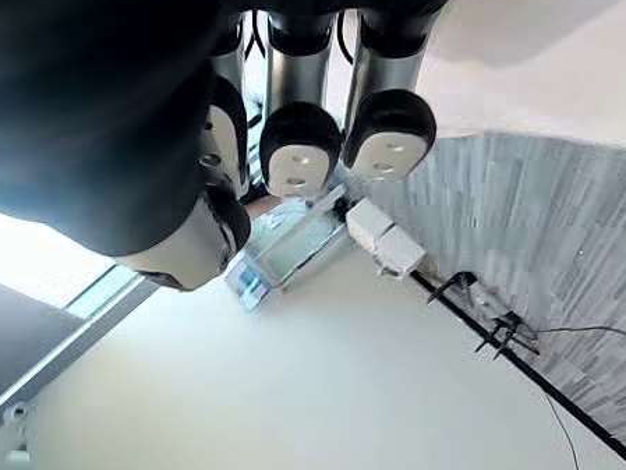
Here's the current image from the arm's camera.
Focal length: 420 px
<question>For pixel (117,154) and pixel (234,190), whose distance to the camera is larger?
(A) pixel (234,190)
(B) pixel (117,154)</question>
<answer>(A) pixel (234,190)</answer>
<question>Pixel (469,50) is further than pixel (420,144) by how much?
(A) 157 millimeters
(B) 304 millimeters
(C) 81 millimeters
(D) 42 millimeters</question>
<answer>(A) 157 millimeters</answer>
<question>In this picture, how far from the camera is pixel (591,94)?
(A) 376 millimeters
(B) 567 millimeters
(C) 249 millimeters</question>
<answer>(C) 249 millimeters</answer>
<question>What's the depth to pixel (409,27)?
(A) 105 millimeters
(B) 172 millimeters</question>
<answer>(A) 105 millimeters</answer>
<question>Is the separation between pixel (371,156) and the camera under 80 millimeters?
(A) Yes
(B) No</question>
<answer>(B) No</answer>
